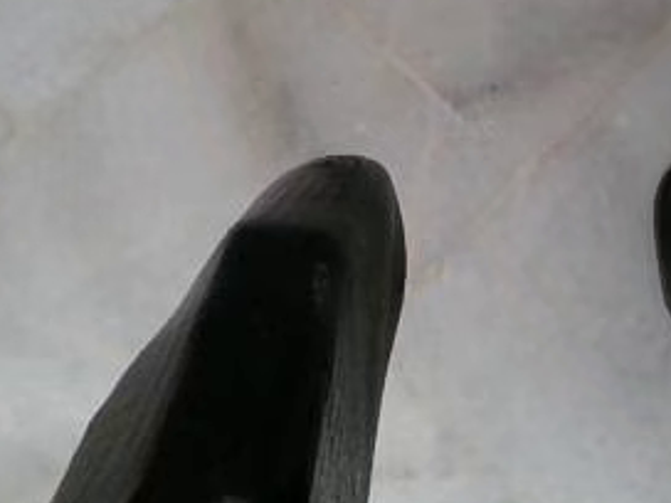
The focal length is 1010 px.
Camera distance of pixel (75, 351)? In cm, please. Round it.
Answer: 78 cm
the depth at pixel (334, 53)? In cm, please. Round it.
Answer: 71 cm
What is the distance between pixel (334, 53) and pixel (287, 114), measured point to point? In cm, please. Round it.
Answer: 6 cm
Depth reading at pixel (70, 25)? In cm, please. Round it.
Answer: 77 cm
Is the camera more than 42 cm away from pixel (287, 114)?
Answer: yes
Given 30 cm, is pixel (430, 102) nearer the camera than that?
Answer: no
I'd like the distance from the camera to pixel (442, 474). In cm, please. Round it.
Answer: 71 cm
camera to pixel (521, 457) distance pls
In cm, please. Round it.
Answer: 69 cm
